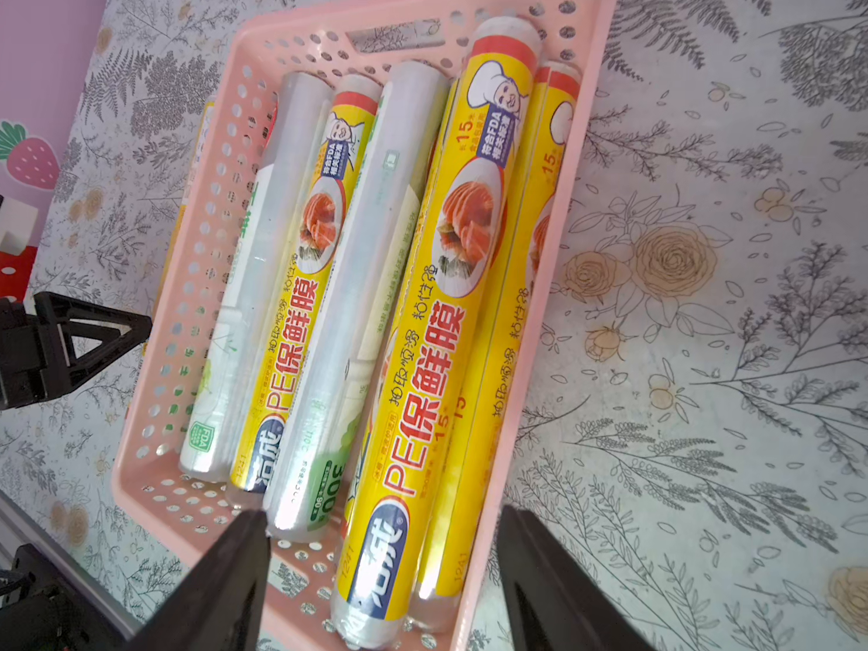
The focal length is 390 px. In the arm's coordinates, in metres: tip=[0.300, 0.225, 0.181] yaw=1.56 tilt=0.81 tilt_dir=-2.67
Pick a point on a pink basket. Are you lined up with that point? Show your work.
Pink basket: pixel (302, 40)
Going straight down, the gripper lands at: (487, 471)
Error right in the picture ≈ -0.109 m
Error up in the picture ≈ 0.269 m
Picture right, in the arm's axes = (cos(yaw), sin(yaw)) = (cos(1.56), sin(1.56)) = (0.011, 1.000)
Picture up, in the arm's axes = (-sin(yaw), cos(yaw)) = (-1.000, 0.011)
Move = error right · picture right + error up · picture up = -0.109 · (0.011, 1.000) + 0.269 · (-1.000, 0.011) = (-0.270, -0.106) m
Target = tip + move = (0.300, 0.225) + (-0.270, -0.106) = (0.030, 0.119) m
Distance to move = √((-0.270)² + (-0.106)²) = 0.290 m
Lined up (within 0.02 m)? 0.290 ≥ 0.02, so no
